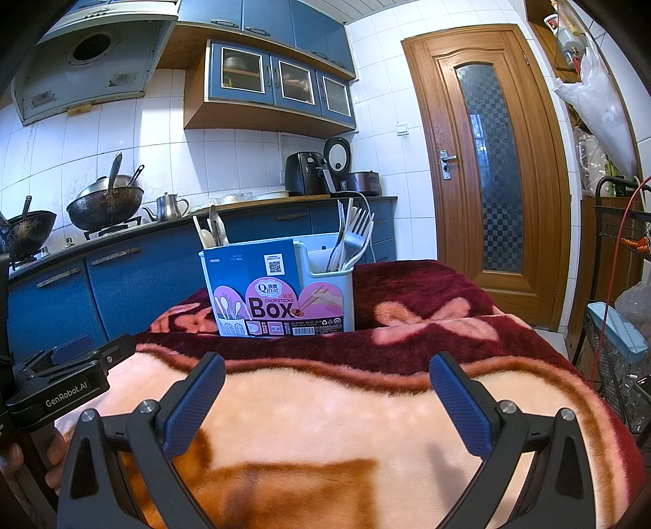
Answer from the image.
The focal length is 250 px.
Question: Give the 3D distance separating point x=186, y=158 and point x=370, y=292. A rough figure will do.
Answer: Around 117 centimetres.

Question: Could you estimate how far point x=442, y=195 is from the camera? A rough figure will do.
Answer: It's roughly 129 centimetres from the lens.

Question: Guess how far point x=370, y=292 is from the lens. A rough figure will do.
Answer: It's roughly 41 centimetres from the lens.

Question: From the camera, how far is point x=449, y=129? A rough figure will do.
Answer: Depth: 111 centimetres.

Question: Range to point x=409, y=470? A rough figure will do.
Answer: It's about 10 centimetres away.

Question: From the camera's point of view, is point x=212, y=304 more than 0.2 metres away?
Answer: yes

